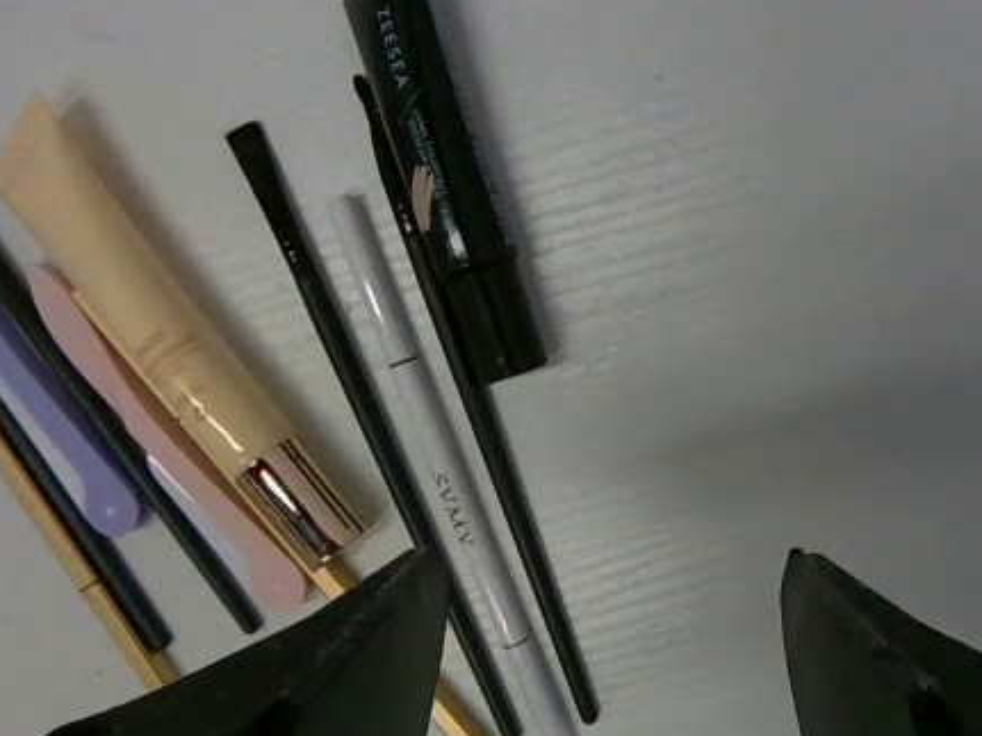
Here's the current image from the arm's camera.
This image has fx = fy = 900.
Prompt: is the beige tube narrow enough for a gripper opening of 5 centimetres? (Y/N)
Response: Y

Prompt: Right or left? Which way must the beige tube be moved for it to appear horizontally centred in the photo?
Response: right

